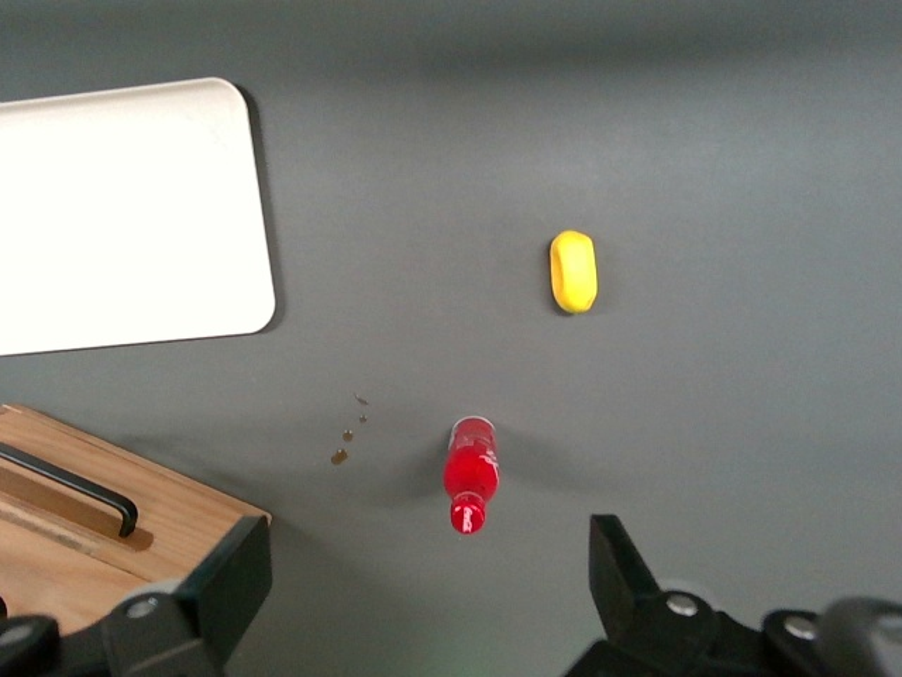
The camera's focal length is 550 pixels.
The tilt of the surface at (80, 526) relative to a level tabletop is 89 deg.
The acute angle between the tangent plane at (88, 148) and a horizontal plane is 0 deg.
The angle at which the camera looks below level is 80 deg.
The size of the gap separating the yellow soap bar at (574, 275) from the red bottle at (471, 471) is 5.6 in.
